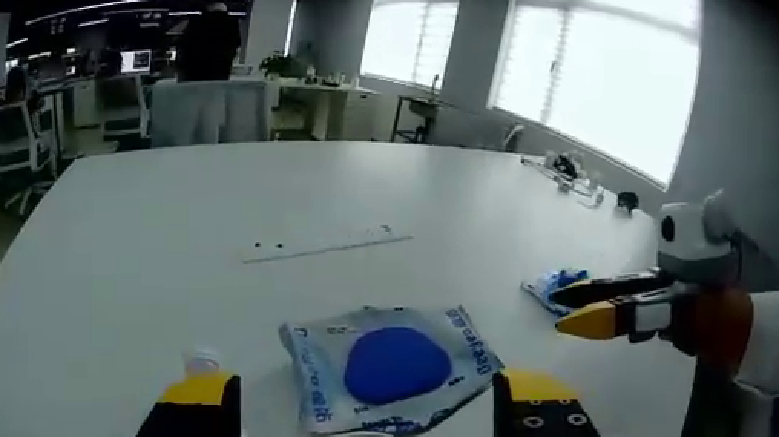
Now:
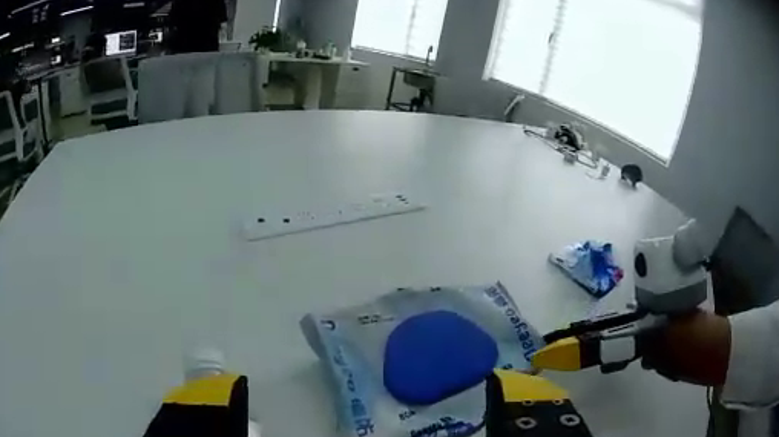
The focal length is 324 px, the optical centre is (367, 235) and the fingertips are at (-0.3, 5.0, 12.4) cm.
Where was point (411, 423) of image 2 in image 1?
[364, 417]
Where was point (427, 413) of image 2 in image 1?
[379, 410]
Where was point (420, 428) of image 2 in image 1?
[371, 421]
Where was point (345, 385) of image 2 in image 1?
[309, 380]
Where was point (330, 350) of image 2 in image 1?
[299, 351]
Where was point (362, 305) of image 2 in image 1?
[331, 318]
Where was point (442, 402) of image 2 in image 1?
[394, 403]
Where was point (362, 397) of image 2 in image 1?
[324, 392]
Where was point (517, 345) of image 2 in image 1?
[471, 361]
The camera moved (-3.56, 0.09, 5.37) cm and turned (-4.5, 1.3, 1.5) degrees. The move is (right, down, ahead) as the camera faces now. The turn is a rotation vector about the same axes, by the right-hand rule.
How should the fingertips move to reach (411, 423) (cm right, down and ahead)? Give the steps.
Match in image 1: (364, 417)
Lens distortion: too large to triangulate
Depth ≈ 19.7 cm
Right of the camera ≈ 3.1 cm
Down from the camera ≈ 13.2 cm
Offset = (right, down, depth) - fingertips = (3.1, 13.2, 19.7) - (-0.3, 5.0, 12.4) = (3.4, 8.2, 7.3) cm
Between the fingers? no
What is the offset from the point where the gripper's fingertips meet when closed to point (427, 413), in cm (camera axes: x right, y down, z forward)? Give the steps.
Match in image 1: (379, 410)
Lens distortion: too large to triangulate
Depth ≈ 20.8 cm
Right of the camera ≈ 4.3 cm
Down from the camera ≈ 13.0 cm
Offset = (right, down, depth) - fingertips = (4.3, 13.0, 20.8) - (-0.3, 5.0, 12.4) = (4.6, 8.0, 8.4) cm
Between the fingers? no
